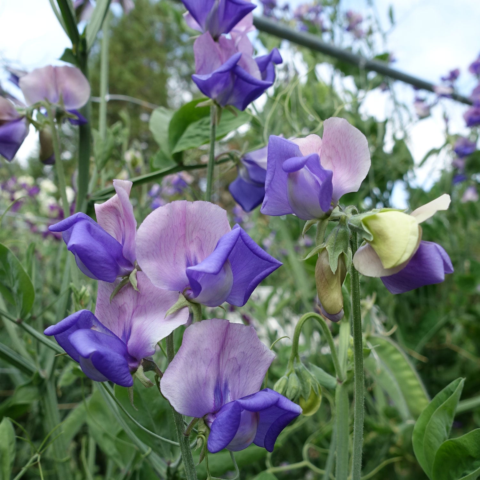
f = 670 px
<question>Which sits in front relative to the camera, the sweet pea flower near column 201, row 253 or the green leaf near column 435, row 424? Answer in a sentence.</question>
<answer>The sweet pea flower is nearer.</answer>
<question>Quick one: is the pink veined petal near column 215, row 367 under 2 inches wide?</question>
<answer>Yep.</answer>
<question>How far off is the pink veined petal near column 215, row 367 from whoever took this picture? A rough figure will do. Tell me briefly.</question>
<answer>8 inches or so.</answer>
